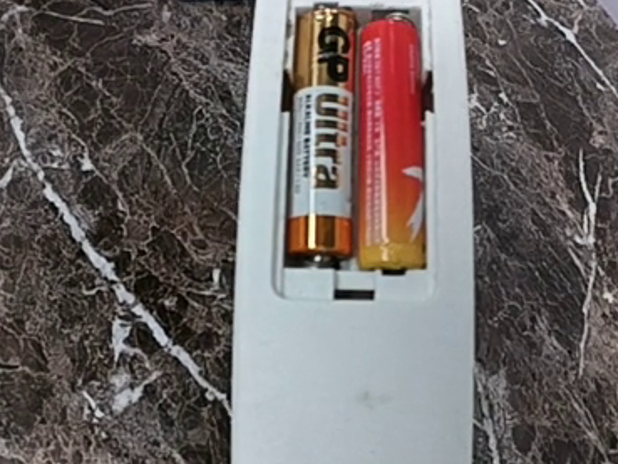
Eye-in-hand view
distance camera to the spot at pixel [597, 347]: 0.313 m
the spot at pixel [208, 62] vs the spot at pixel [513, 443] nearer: the spot at pixel [513, 443]
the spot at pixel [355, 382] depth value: 0.078 m
